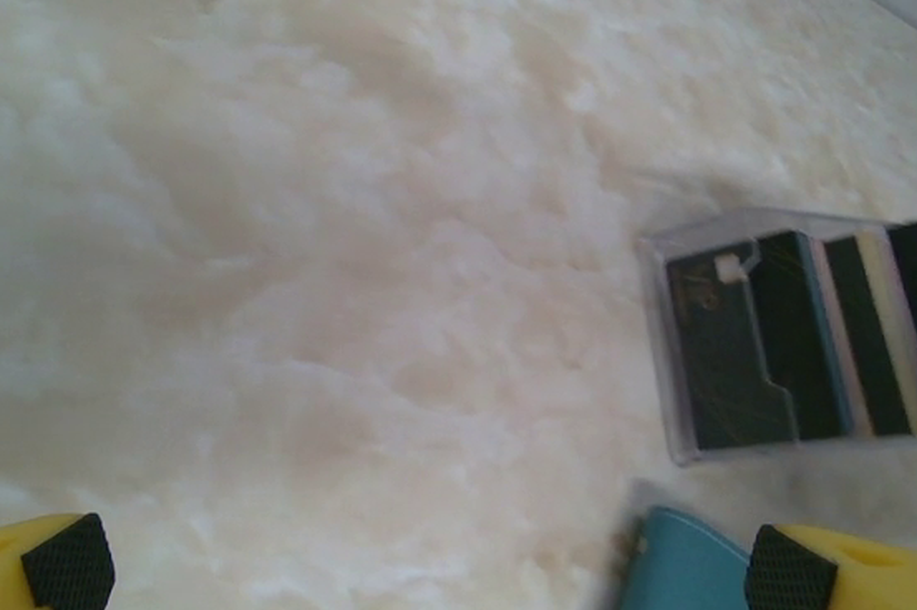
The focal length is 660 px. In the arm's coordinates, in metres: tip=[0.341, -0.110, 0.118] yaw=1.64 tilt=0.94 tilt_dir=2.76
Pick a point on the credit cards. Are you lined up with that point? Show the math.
Credit cards: at (858, 327)
Where the gripper would land if lowered vertically: (228, 554)
Gap right in the image ≈ 0.230 m
Gap up in the image ≈ 0.090 m
Image right, in the arm's axes = (cos(yaw), sin(yaw)) = (cos(1.64), sin(1.64)) = (-0.069, 0.998)
Image up, in the arm's axes = (-sin(yaw), cos(yaw)) = (-0.998, -0.069)
Move = gap right × image right + gap up × image up = 0.230 × (-0.069, 0.998) + 0.090 × (-0.998, -0.069) = (-0.106, 0.223) m
Goal = tip + move = (0.341, -0.110) + (-0.106, 0.223) = (0.235, 0.113) m
Length of the move = √((-0.106)² + 0.223²) = 0.247 m
Lined up (within 0.02 m)? 0.247 ≥ 0.02, so no
